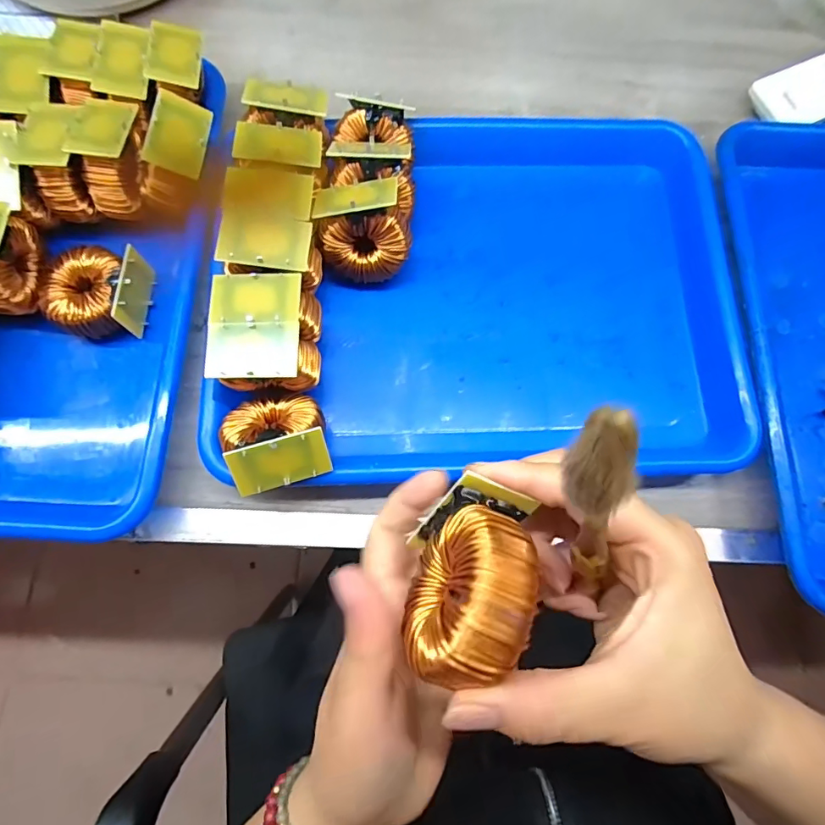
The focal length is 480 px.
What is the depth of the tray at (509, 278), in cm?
32.1
